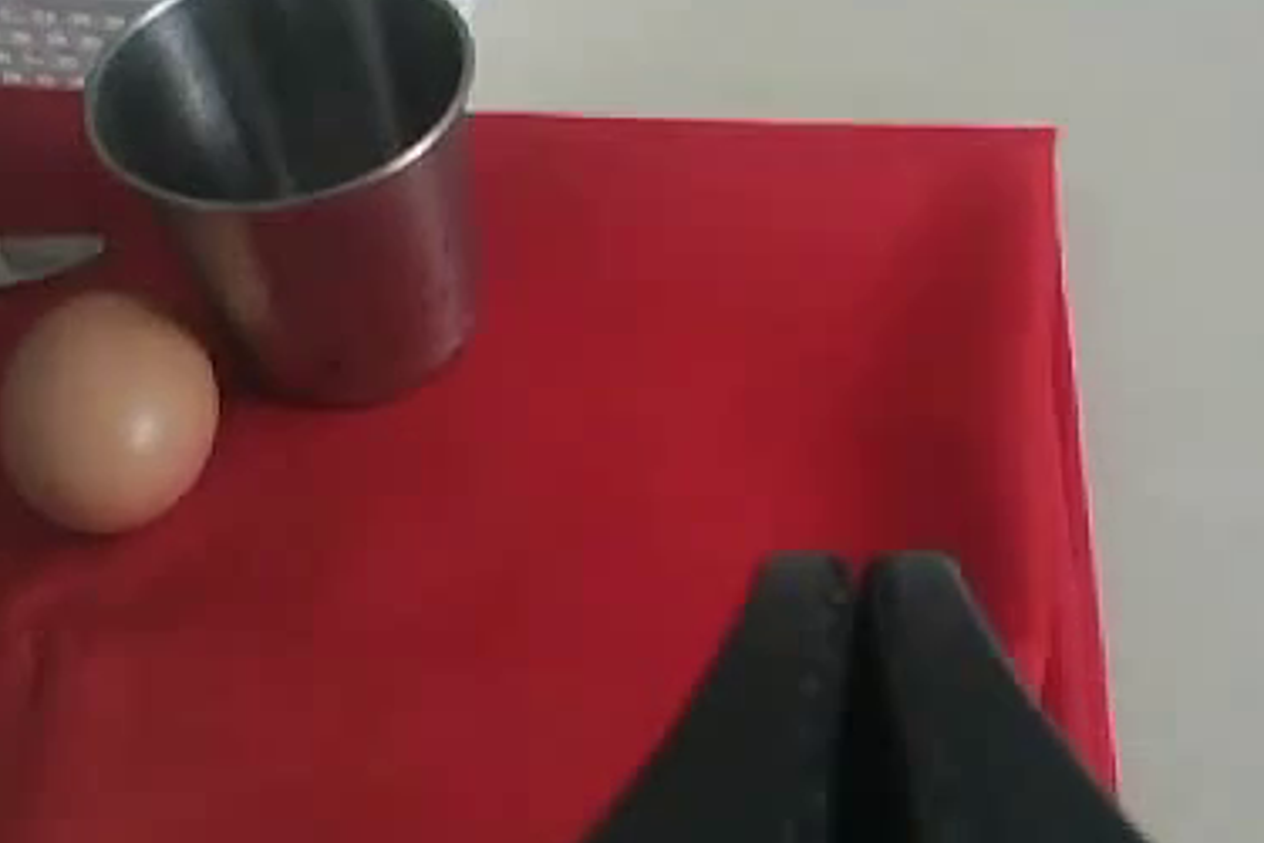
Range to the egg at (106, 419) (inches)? around 13.3 inches
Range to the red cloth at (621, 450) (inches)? around 14.7 inches
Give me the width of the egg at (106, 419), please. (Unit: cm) around 4.5 centimetres
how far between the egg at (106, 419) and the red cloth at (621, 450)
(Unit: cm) around 10.6 centimetres
